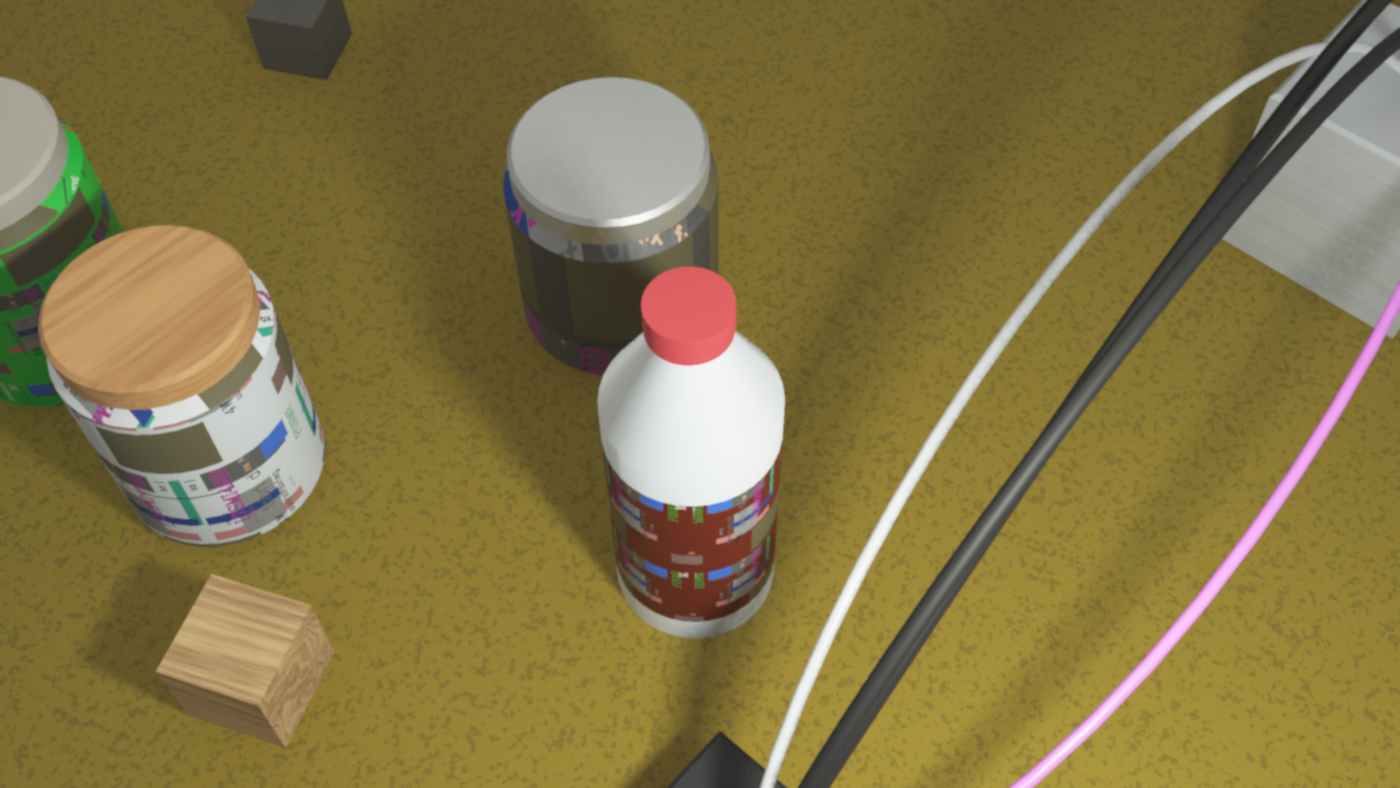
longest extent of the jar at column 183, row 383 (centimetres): 13.4
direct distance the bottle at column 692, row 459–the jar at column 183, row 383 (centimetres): 19.0
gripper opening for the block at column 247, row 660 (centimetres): 5.7
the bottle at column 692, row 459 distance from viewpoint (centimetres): 50.1
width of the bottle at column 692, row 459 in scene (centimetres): 6.1
